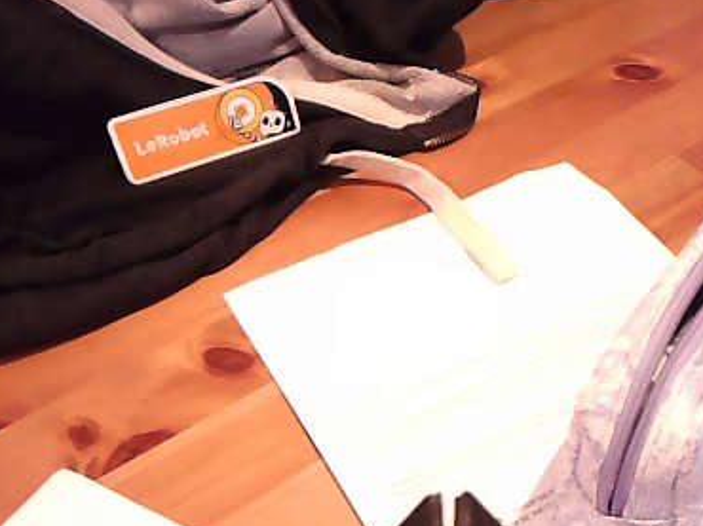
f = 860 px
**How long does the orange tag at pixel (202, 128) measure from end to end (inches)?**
4.0 inches

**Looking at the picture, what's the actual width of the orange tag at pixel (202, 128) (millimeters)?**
36 millimeters

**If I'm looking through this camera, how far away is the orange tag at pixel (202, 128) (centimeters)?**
46.6 centimeters

